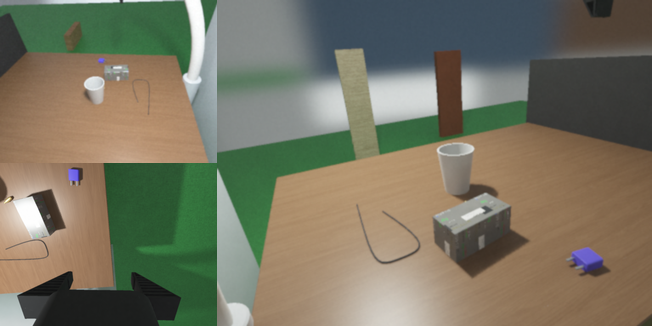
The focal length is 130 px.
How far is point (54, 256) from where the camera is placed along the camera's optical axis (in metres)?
0.553

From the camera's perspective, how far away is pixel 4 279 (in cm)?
60.5

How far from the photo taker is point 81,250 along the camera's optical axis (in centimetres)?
54.2

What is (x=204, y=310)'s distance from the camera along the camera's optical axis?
6.046ft

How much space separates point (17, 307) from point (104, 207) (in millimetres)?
757

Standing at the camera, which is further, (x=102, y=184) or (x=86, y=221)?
(x=86, y=221)

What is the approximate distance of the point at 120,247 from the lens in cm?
140.1

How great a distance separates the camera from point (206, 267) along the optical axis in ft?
4.994

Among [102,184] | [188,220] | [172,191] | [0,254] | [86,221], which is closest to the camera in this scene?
[102,184]

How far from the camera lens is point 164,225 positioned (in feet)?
4.267

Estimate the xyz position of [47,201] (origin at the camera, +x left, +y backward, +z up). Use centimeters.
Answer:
(21.6, -45.6, 15.1)

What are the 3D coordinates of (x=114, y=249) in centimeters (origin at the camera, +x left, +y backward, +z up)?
(-6.1, -141.2, -5.0)

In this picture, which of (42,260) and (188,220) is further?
(188,220)

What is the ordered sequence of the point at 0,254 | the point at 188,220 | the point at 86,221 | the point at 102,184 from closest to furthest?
the point at 102,184, the point at 86,221, the point at 0,254, the point at 188,220

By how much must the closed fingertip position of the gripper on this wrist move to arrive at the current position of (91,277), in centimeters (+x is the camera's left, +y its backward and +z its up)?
(6.8, -43.6, -11.2)

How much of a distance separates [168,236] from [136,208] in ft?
1.507

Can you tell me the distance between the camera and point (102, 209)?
0.469m

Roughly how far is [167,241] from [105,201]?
1127 mm

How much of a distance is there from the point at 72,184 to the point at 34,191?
0.138m

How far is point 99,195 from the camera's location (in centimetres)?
44.8

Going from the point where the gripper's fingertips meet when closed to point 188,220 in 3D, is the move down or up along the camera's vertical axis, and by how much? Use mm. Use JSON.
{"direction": "up", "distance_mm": 277}

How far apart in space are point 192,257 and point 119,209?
100.6cm

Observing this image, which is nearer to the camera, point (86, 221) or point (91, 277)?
point (86, 221)

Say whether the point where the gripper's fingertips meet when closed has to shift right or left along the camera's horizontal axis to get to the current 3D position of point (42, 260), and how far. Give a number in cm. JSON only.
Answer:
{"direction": "left", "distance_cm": 27.7}

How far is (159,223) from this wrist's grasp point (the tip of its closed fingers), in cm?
126.3

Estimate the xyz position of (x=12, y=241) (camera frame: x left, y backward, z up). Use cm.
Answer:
(38.9, -52.3, 1.0)

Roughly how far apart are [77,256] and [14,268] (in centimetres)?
29.1
